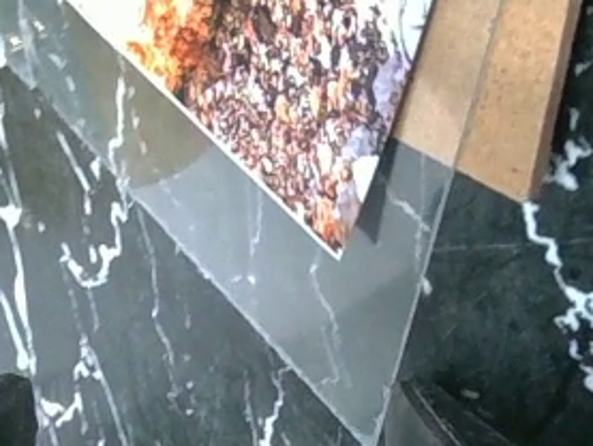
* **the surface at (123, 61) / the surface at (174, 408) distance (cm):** 8.9
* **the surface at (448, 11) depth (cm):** 11.4
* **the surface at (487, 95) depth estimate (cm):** 11.4
